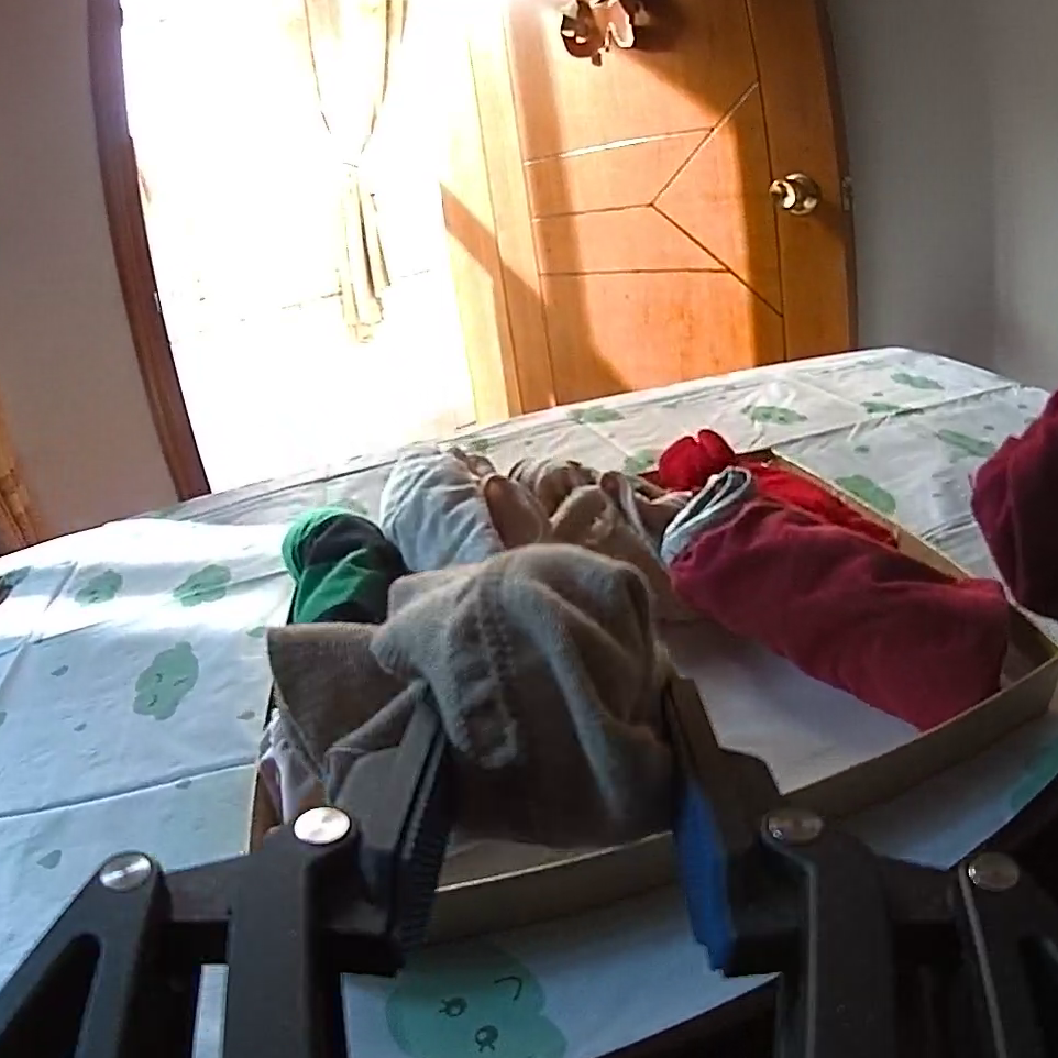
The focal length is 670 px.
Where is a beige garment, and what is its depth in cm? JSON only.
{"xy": [533, 653], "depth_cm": 9.7}
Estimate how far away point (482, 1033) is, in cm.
14.8
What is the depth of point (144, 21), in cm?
175.5
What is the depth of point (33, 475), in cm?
86.2
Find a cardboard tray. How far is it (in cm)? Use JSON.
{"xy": [491, 886], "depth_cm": 17.0}
